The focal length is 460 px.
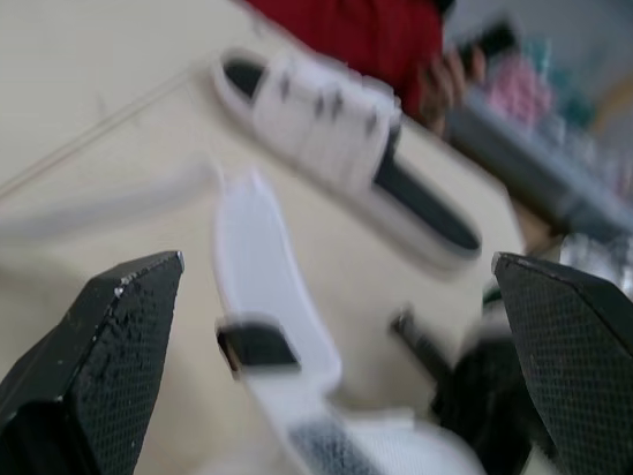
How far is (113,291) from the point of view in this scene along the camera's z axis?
71mm

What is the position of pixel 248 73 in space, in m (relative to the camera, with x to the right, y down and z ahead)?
(-0.055, -0.133, 0.363)

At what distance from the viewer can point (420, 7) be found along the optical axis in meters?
0.97

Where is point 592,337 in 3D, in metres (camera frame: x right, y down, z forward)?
(0.042, 0.015, 0.071)

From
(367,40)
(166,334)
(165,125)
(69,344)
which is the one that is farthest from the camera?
(367,40)

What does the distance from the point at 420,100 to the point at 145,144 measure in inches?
28.17

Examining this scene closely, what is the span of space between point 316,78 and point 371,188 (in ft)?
0.30

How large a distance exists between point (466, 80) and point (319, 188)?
1.848 ft

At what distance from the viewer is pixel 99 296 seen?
0.07 meters

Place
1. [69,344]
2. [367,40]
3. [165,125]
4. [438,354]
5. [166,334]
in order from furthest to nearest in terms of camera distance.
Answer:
[367,40], [165,125], [438,354], [166,334], [69,344]

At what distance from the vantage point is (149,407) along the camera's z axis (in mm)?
79

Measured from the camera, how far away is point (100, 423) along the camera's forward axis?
6.2cm

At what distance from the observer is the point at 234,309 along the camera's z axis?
140 millimetres

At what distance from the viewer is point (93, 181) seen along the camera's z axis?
0.23 meters

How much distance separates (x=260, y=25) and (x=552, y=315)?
0.55 metres

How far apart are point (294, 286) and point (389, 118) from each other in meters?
0.22

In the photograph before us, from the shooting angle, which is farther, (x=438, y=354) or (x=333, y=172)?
(x=333, y=172)

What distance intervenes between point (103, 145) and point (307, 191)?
5.63 inches

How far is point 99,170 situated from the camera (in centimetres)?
23.4

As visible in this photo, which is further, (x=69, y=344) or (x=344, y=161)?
(x=344, y=161)

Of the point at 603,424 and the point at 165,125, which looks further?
the point at 165,125

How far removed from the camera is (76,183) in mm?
219

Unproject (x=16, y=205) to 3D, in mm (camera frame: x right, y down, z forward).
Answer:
(-130, -14, 190)
